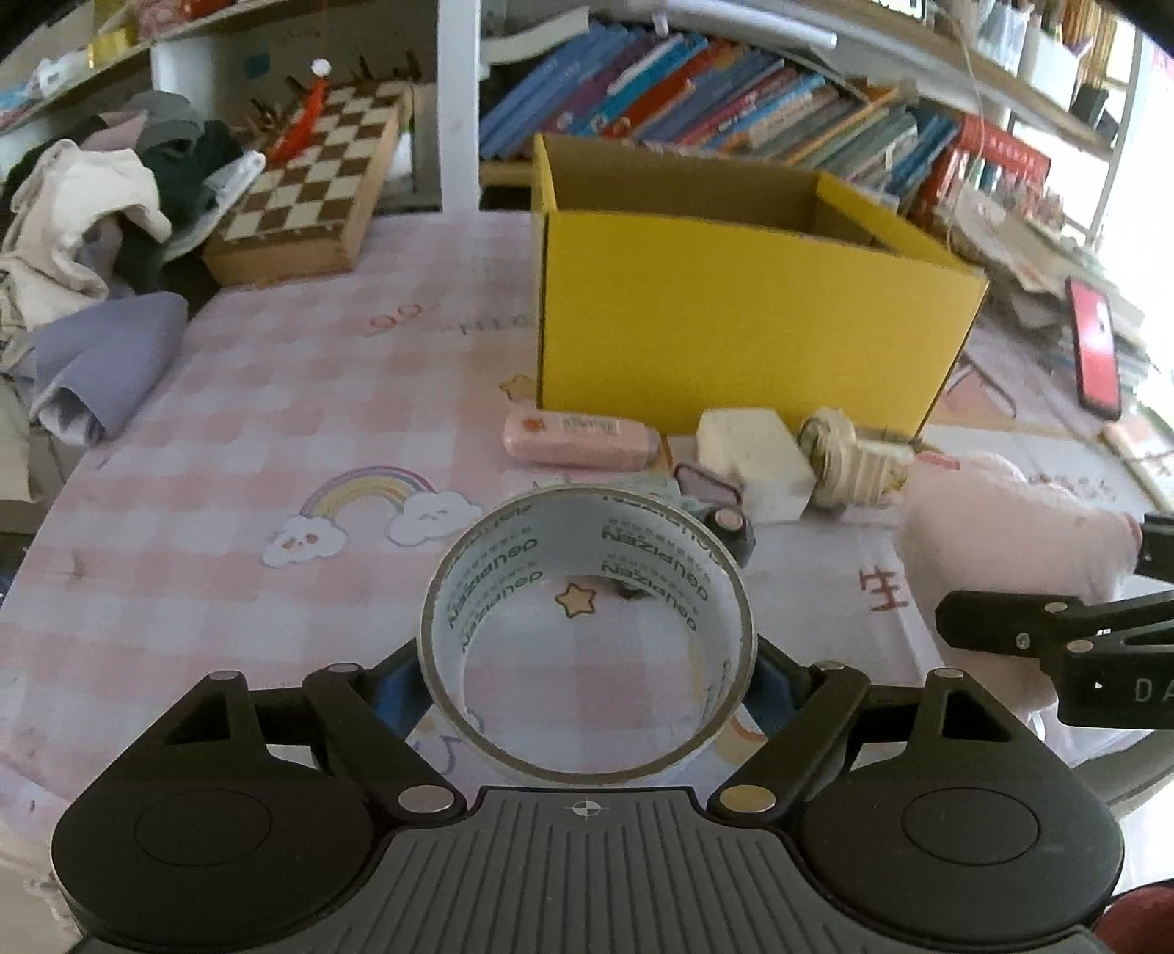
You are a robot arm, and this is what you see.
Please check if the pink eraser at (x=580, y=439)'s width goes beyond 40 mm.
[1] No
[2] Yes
1
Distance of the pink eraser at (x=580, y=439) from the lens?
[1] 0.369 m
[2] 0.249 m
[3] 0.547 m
2
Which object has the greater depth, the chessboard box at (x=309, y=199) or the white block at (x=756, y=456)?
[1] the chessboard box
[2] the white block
1
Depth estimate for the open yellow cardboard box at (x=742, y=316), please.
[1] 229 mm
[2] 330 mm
1
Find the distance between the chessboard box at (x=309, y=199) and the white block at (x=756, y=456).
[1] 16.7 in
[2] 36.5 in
1
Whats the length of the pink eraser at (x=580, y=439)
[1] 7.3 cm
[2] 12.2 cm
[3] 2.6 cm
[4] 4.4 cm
1
